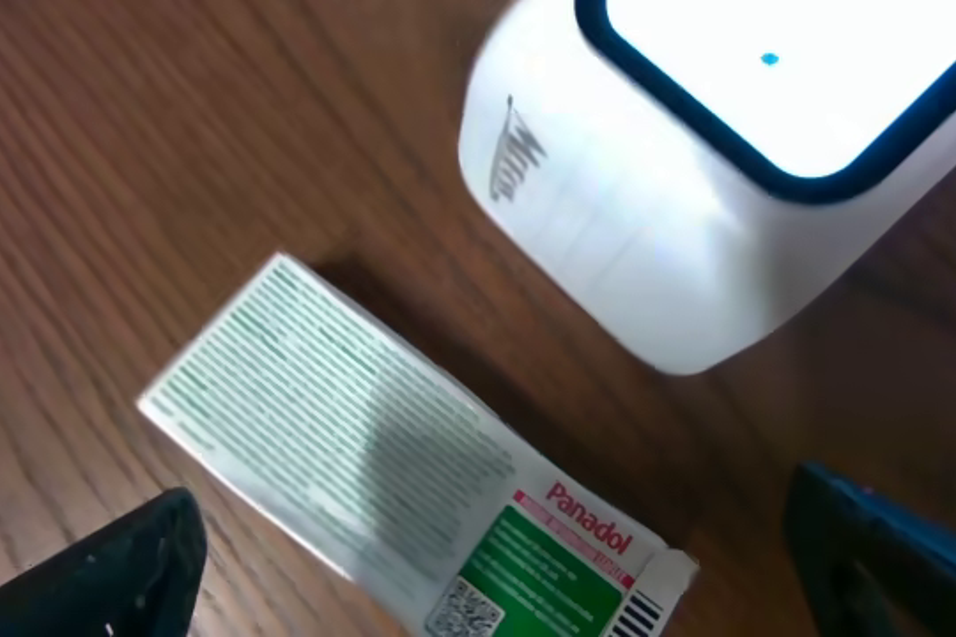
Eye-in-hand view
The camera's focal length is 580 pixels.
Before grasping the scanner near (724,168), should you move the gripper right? Yes
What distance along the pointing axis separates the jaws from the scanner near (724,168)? Roughly 3.6 centimeters
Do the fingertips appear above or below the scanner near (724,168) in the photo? Below
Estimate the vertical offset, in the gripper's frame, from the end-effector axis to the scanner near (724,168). Up: 5.2 centimeters
